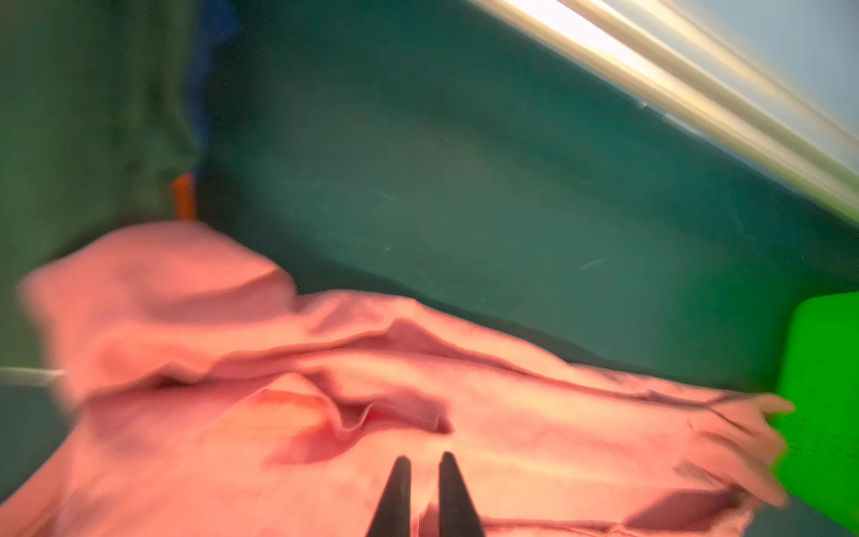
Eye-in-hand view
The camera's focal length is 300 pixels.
Input: What lateral offset do the fingertips have to make up to be aligned with the dark green t-shirt at (83, 117)?
1: right: 11.7cm 2: left: 11.7cm
Output: 2
Input: Tell me how much farther the gripper must advance to line up with the dark green t-shirt at (83, 117).
1: 8.6cm 2: 20.3cm 3: 5.6cm 4: 13.2cm
Output: 3
